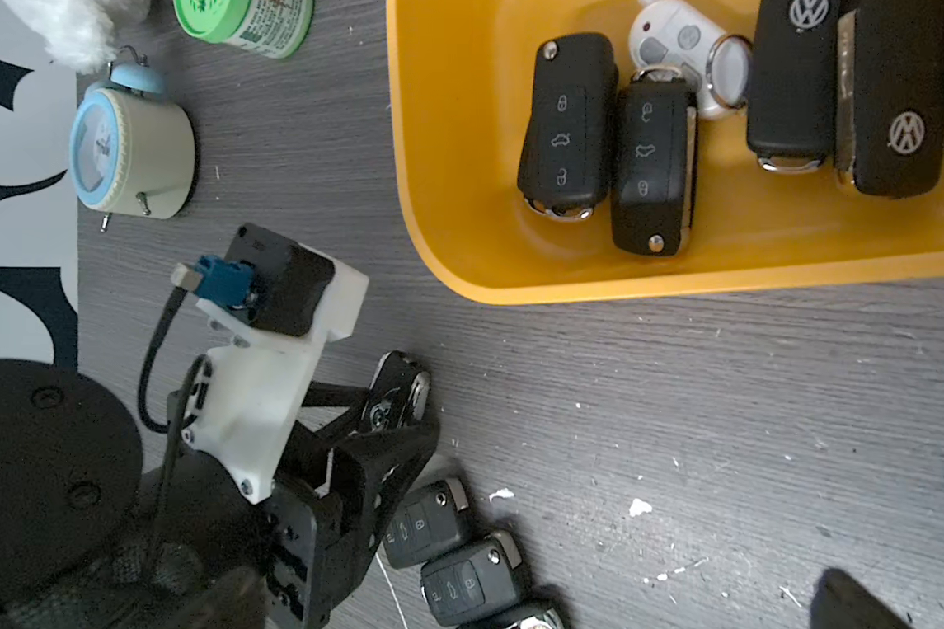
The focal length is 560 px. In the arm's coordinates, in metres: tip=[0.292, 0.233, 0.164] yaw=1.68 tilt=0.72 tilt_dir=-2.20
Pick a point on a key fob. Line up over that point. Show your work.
Key fob: pixel (562, 176)
Spot straight below the gripper: (761, 414)
Gap right in the picture: about -0.069 m
Gap up in the picture: about 0.088 m
Picture right, in the arm's axes = (cos(yaw), sin(yaw)) = (cos(1.68), sin(1.68)) = (-0.109, 0.994)
Picture up, in the arm's axes = (-sin(yaw), cos(yaw)) = (-0.994, -0.109)
Move = gap right * picture right + gap up * picture up = -0.069 * (-0.109, 0.994) + 0.088 * (-0.994, -0.109) = (-0.080, -0.078) m
New position = tip + move = (0.292, 0.233) + (-0.080, -0.078) = (0.212, 0.155) m
Length of the move = sqrt((-0.080)^2 + (-0.078)^2) = 0.112 m
Lined up to begin with (within 0.02 m)? 0.112 >= 0.02, so no
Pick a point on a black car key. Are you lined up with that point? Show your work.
Black car key: pixel (474, 581)
Spot straight below the gripper: (761, 414)
Gap right in the picture: about -0.135 m
Gap up in the picture: about -0.095 m
Picture right, in the arm's axes = (cos(yaw), sin(yaw)) = (cos(1.68), sin(1.68)) = (-0.109, 0.994)
Picture up, in the arm's axes = (-sin(yaw), cos(yaw)) = (-0.994, -0.109)
Move = gap right * picture right + gap up * picture up = -0.135 * (-0.109, 0.994) + (-0.095) * (-0.994, -0.109) = (0.109, -0.124) m
New position = tip + move = (0.292, 0.233) + (0.109, -0.124) = (0.401, 0.109) m
Length of the move = sqrt(0.109^2 + (-0.124)^2) = 0.165 m
Lined up (within 0.02 m)? 0.165 >= 0.02, so no
